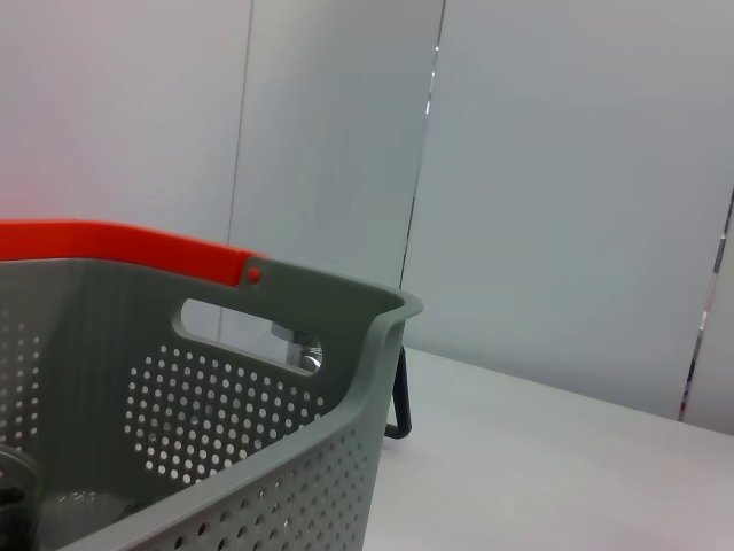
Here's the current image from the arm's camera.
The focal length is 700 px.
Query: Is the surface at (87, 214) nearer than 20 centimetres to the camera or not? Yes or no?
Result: No
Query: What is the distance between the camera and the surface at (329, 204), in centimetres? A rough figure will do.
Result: 79 centimetres
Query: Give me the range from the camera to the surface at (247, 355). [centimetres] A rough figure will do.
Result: 43 centimetres
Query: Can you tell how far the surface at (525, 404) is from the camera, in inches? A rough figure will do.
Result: 32 inches
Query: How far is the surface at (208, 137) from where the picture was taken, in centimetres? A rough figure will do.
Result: 59 centimetres
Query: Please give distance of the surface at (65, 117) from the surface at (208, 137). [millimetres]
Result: 142 millimetres
